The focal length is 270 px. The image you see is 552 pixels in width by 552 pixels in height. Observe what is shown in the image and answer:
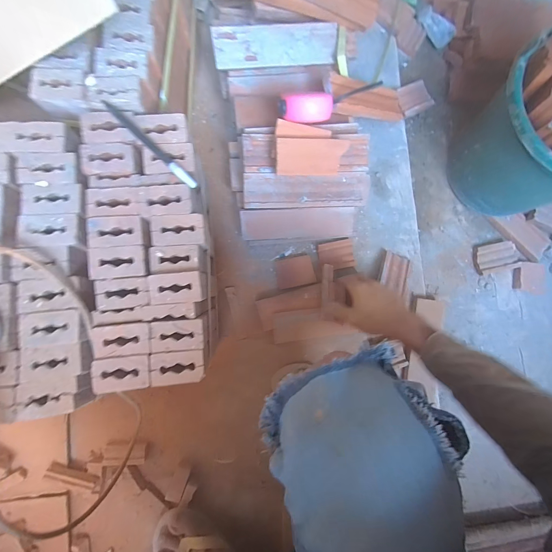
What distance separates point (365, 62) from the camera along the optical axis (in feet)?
1.982

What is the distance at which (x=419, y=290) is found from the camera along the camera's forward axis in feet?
1.981

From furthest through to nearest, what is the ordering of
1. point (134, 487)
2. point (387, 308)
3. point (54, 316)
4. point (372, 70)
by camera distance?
point (372, 70) > point (134, 487) > point (387, 308) > point (54, 316)

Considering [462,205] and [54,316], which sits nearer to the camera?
[54,316]

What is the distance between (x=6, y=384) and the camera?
0.305 m

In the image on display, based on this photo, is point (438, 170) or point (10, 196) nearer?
point (10, 196)

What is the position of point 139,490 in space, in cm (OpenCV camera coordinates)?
(-25.4, 39.9, 50.8)

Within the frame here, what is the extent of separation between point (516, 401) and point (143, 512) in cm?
63.6

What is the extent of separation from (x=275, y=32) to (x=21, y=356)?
0.635 m

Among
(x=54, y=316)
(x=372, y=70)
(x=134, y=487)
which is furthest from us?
(x=372, y=70)

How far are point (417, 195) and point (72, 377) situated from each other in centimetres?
70.0

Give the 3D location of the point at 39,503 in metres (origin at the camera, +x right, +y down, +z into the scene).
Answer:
(-0.425, 0.410, 0.493)

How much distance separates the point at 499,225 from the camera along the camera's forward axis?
2.056 feet

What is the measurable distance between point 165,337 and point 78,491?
0.422 m

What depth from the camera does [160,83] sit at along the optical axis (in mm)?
392

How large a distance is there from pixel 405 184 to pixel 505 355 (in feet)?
1.494

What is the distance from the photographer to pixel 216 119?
0.598 metres

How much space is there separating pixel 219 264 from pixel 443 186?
537 mm

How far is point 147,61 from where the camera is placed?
0.353 meters

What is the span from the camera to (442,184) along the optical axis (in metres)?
0.629

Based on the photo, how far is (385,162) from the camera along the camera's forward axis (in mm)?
616

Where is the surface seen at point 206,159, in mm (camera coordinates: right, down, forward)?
(-147, -246, 580)
